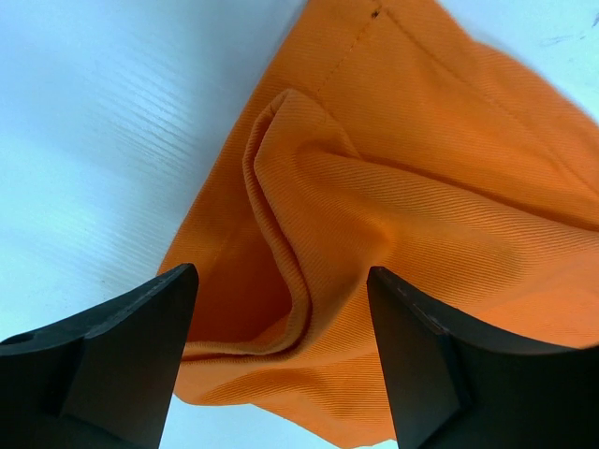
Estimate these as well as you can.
What is the separation between the fingertips and the cloth at (391,144)?
=> Approx. 0.072 meters.
